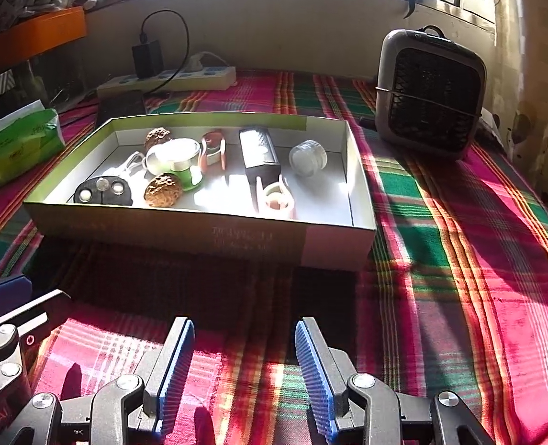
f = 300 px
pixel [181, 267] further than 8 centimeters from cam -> yes
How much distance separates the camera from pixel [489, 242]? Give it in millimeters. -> 200 millimeters
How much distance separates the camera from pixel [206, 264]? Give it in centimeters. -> 17.3 centimeters
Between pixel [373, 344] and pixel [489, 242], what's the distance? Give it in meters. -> 0.152 meters
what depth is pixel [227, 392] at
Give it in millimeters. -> 117 millimeters
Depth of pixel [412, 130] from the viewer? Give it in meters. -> 0.279 meters
